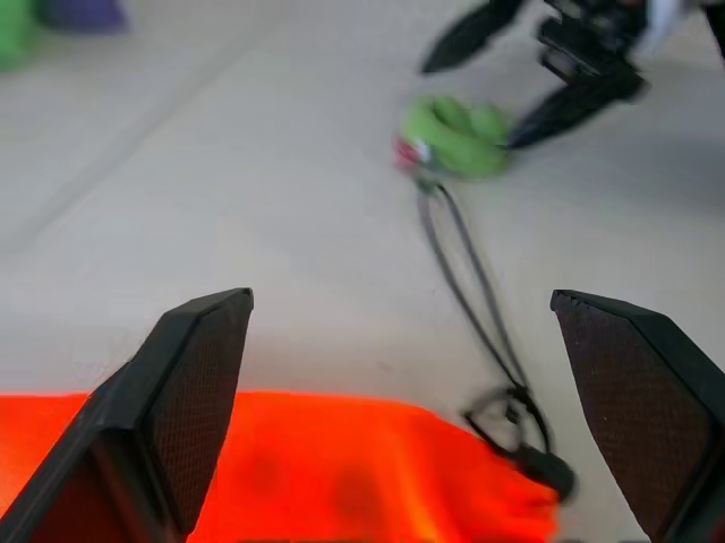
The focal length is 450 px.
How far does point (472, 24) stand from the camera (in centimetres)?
26.9

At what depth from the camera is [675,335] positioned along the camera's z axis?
0.238ft

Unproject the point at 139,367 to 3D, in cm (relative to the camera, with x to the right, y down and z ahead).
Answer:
(-3.3, 1.4, 6.7)

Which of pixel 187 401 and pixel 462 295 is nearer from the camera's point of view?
pixel 187 401

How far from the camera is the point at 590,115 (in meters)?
0.245

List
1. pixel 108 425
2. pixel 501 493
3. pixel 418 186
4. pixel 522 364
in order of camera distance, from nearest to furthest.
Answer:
1. pixel 108 425
2. pixel 501 493
3. pixel 522 364
4. pixel 418 186

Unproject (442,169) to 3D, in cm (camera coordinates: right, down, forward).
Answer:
(4.8, -6.2, 27.0)

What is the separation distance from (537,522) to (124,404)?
14.0cm

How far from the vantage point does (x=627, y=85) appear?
9.09 inches

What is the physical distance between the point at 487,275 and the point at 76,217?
213mm

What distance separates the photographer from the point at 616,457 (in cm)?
7.8

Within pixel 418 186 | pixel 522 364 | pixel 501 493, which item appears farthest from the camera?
pixel 418 186

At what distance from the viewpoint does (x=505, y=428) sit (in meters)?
0.168

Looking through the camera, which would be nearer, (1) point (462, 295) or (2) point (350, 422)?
(2) point (350, 422)

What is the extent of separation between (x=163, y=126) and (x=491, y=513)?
0.283m

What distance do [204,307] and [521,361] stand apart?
0.145m

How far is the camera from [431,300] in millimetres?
207

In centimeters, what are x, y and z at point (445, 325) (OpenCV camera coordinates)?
(3.7, 2.3, 19.9)

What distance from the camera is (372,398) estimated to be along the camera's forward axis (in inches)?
6.77

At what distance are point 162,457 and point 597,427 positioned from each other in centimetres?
7.6

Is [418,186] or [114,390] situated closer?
[114,390]

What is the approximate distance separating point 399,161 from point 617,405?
21.5 centimetres

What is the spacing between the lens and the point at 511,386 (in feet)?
0.590
